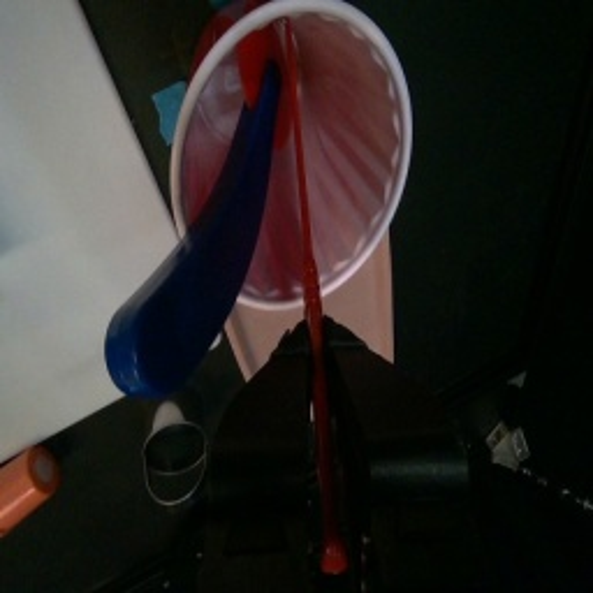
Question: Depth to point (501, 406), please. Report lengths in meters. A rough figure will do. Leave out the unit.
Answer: 0.51

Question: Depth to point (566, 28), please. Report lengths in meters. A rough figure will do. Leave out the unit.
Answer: 0.28

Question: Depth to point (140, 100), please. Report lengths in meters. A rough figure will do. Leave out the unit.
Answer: 0.21

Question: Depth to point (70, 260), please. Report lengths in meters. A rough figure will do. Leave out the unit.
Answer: 0.24

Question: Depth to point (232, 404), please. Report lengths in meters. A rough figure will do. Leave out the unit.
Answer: 0.09

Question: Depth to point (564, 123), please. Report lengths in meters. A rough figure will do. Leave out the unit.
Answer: 0.33

